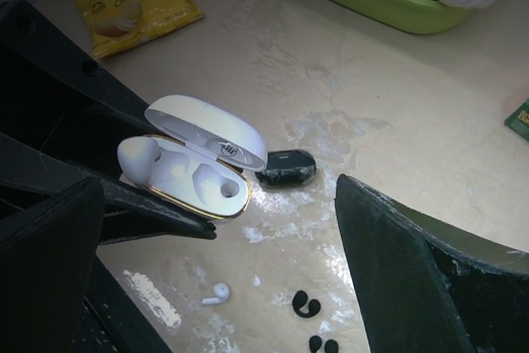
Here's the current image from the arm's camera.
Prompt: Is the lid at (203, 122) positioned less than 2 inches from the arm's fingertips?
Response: Yep.

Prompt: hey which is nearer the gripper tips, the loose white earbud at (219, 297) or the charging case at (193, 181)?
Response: It would be the charging case.

